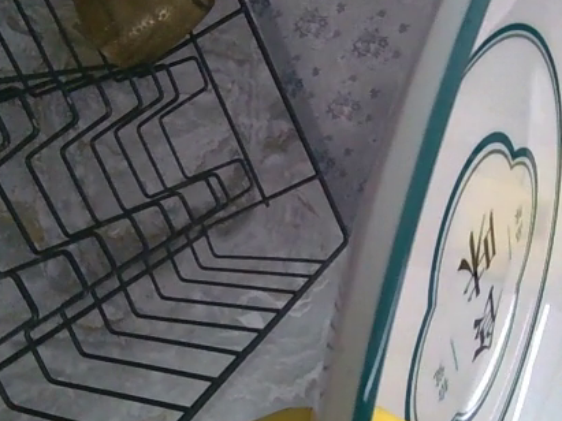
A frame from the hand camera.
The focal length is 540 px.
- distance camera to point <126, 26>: 39 centimetres.
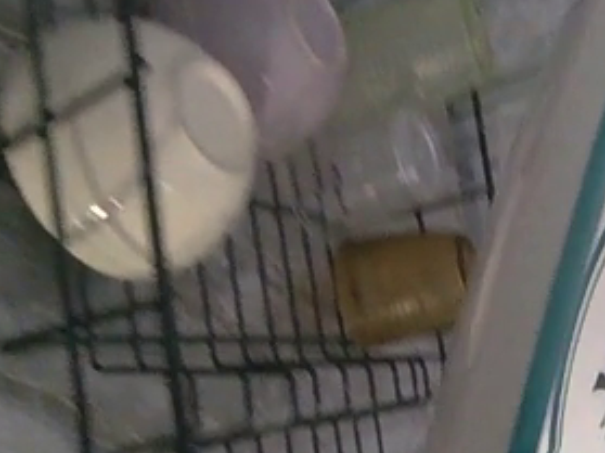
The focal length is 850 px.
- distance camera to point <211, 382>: 46 centimetres.
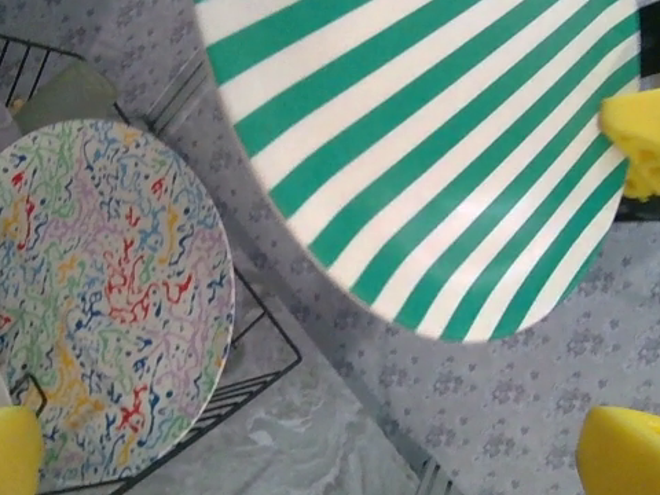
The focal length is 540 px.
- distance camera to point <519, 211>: 22 centimetres.
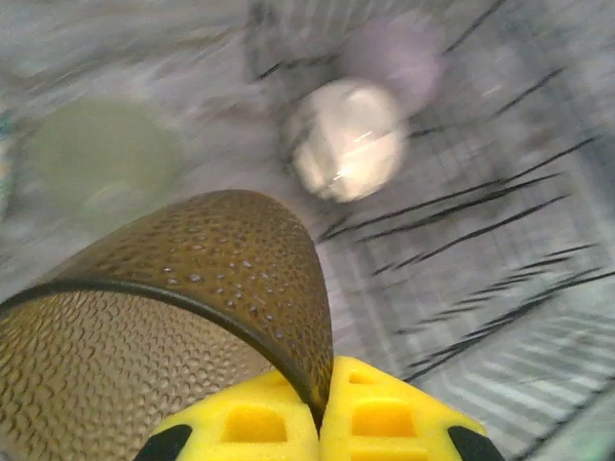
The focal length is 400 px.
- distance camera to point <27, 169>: 33 centimetres.
